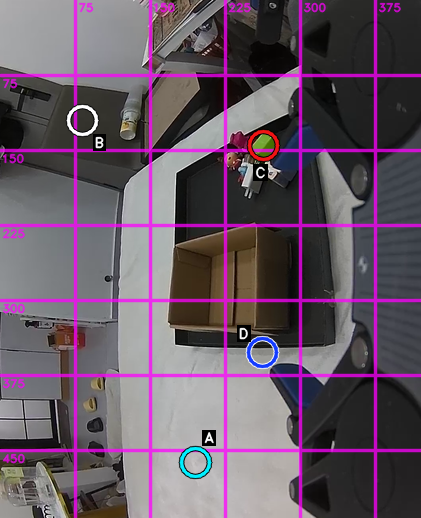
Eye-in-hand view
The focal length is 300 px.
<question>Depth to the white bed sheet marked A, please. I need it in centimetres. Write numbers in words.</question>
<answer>fifty-seven centimetres</answer>
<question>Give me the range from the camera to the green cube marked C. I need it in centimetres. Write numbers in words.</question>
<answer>fifty-one centimetres</answer>
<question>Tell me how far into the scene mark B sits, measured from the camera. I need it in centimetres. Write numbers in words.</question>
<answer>one hundred four centimetres</answer>
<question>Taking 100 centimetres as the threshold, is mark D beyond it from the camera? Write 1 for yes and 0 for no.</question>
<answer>0</answer>
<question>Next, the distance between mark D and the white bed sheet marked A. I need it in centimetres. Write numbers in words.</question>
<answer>thirty-four centimetres</answer>
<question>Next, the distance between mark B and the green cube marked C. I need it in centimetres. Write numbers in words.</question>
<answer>eighty-nine centimetres</answer>
